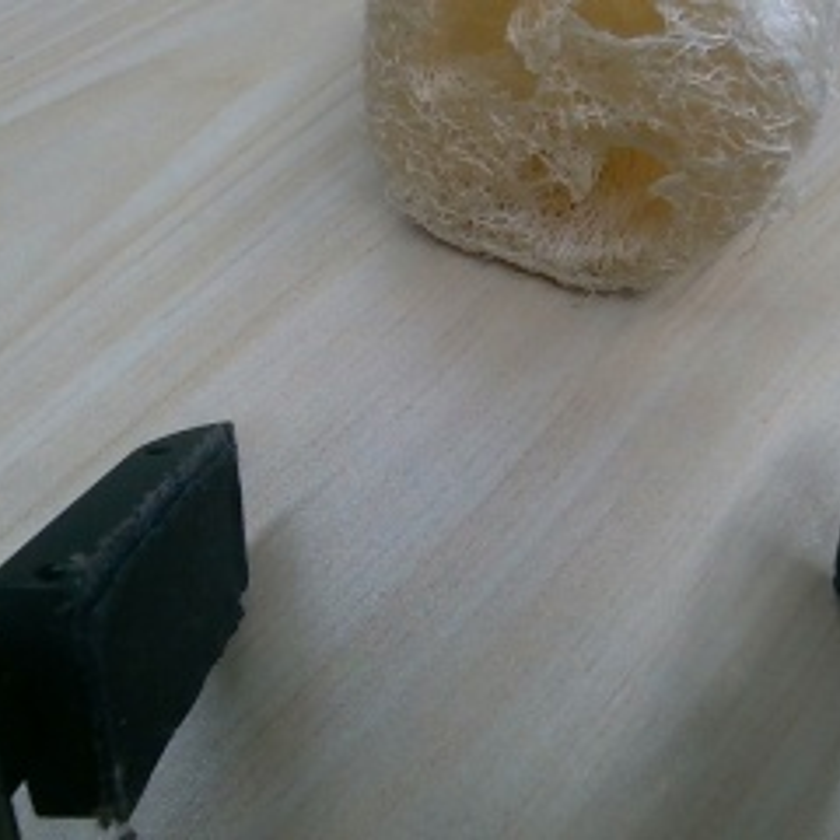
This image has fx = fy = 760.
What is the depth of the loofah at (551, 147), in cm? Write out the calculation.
Actual size ≈ 6.0 cm
Opposite edges: (376, 147), (803, 147)
Apparent size = 803 - 376 = 427 px
Distance from the camera = focal length × actual size / apparent size = 760 × 6.0 / 427 = 10.7 cm
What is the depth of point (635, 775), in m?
0.094
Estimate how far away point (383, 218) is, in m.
0.135
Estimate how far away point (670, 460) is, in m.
0.114
